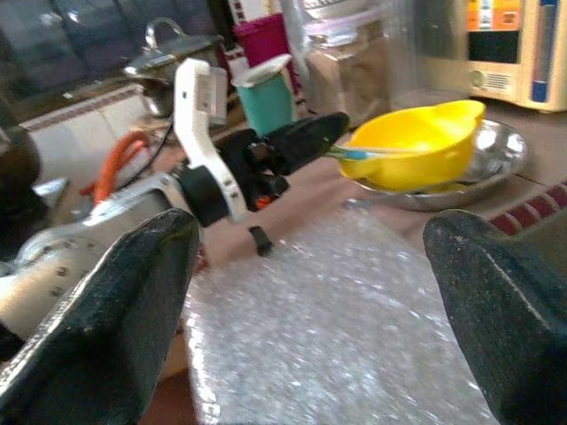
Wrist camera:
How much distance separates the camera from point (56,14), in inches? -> 32.2in.
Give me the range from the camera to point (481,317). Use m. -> 0.072m.
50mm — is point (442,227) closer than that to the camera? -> No.
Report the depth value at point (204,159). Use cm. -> 24.9cm.
